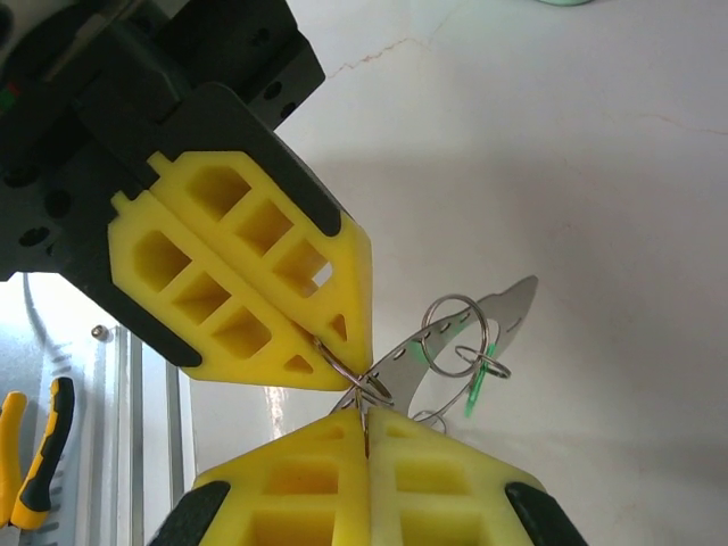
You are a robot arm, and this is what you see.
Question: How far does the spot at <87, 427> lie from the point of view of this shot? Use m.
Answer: 0.317 m.

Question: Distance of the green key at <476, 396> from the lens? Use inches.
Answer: 10.2 in.

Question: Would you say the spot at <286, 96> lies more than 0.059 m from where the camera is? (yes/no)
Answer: Yes.

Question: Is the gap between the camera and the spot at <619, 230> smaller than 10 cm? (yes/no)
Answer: No.

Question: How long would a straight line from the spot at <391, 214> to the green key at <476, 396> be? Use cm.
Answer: 14.2 cm.

